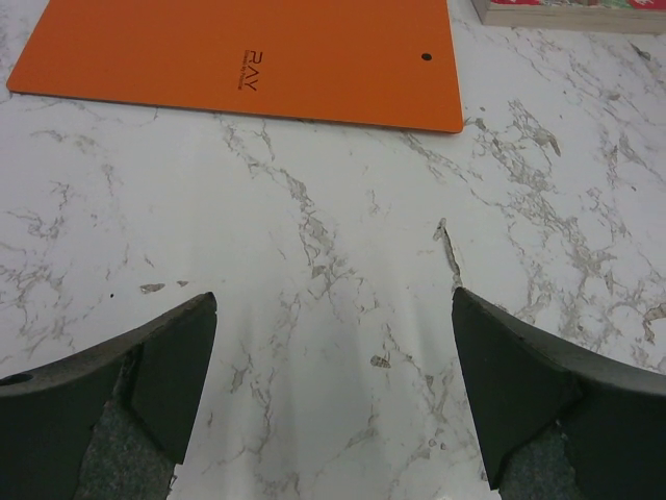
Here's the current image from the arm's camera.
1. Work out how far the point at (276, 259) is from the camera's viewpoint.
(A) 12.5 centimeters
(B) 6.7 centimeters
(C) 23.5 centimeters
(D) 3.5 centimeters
C
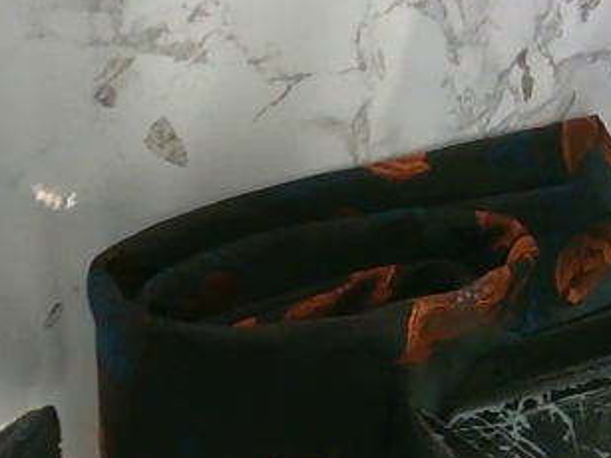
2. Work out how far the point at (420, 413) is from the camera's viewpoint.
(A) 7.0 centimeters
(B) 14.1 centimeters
B
